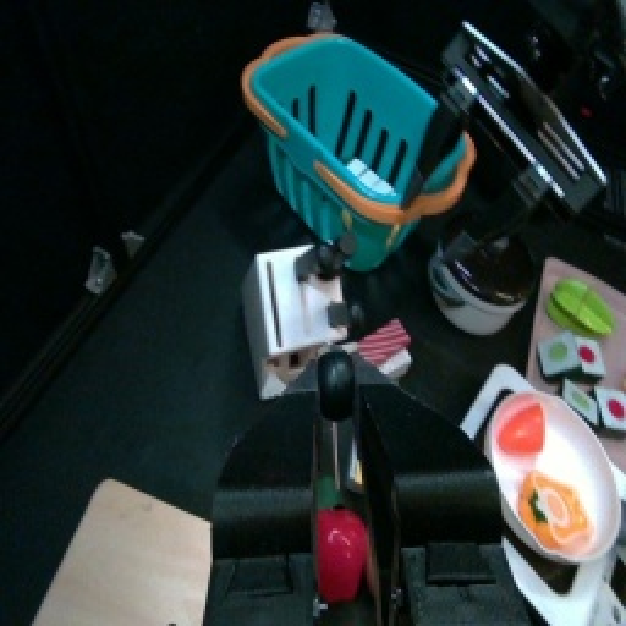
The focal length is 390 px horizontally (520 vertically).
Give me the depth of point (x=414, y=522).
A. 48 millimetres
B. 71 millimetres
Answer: B.
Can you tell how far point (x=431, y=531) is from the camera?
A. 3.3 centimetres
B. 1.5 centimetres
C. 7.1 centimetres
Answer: C.
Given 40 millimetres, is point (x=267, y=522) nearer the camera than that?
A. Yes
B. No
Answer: B.
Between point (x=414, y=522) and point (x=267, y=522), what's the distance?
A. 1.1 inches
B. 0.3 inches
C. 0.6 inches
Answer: A.
